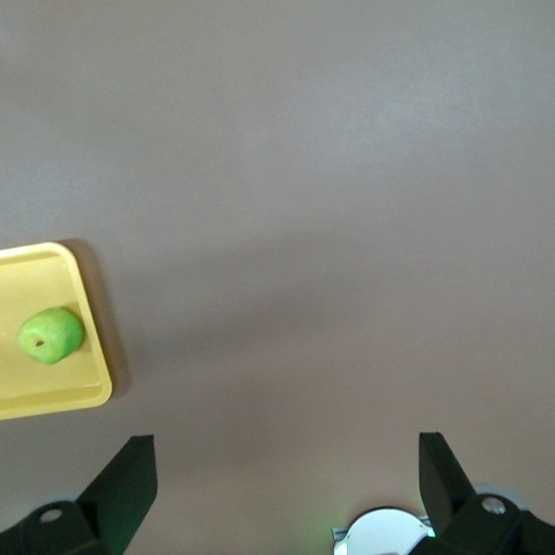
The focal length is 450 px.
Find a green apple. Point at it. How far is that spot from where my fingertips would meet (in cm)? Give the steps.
Where the fingertips would meet: at (287, 442), depth ≈ 16.4 cm
Green apple: at (51, 334), depth ≈ 63.0 cm
Forward = object depth - fingertip depth = 63.0 - 16.4 = 46.6 cm
Right of the fingertips ≈ -36.6 cm
Down from the fingertips ≈ 1.9 cm
Distance = sqrt(forward^2 + right^2 + down^2) = sqrt(46.6^2 + (-36.6)^2 + 1.9^2) = 59.3 cm
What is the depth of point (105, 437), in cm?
74.7
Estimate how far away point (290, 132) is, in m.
0.618
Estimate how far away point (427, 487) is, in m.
0.140
